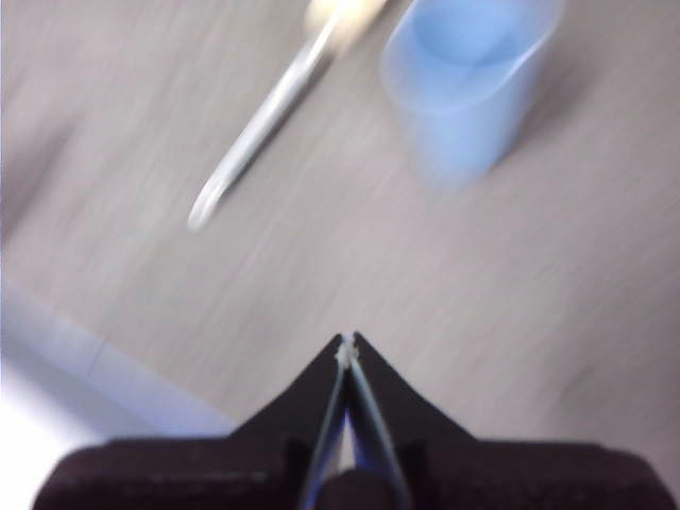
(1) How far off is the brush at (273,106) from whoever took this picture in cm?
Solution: Maybe 43.6 cm.
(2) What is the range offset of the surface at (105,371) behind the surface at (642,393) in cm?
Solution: 9.2 cm behind.
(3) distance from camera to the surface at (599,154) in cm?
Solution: Approximately 34.3 cm.
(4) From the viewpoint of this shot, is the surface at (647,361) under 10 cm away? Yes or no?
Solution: No
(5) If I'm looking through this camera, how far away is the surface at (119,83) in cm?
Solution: The camera is 50.5 cm from the surface at (119,83).
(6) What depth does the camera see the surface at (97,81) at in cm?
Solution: Somewhere near 51.6 cm.
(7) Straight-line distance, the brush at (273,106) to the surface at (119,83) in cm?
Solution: Looks like 19.1 cm.
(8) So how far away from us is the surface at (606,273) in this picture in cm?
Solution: Maybe 31.0 cm.
